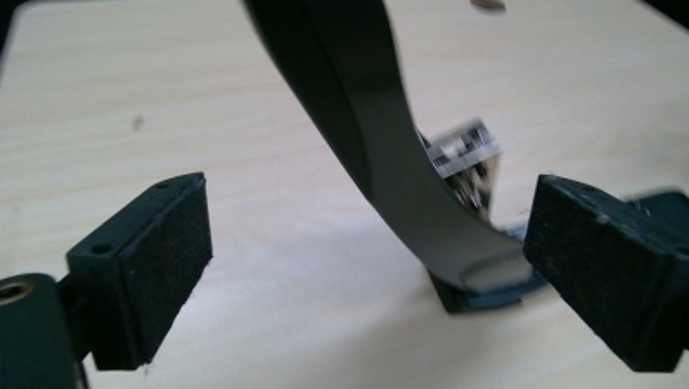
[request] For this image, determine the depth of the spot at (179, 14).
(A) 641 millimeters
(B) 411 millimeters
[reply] (B) 411 millimeters
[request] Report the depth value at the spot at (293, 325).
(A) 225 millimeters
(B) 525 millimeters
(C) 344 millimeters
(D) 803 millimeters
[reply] (A) 225 millimeters
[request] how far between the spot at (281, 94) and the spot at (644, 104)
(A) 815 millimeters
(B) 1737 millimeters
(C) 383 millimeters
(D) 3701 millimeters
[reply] (C) 383 millimeters
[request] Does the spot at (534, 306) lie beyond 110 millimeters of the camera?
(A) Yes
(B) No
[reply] (A) Yes
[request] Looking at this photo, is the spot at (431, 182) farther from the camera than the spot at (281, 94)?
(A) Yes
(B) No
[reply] (B) No
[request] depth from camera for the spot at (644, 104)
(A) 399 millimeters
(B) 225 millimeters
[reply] (A) 399 millimeters
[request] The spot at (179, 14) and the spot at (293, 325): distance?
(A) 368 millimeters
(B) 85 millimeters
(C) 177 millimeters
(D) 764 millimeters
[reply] (A) 368 millimeters
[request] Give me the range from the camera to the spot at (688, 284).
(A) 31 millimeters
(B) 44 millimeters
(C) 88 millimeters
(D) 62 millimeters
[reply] (D) 62 millimeters
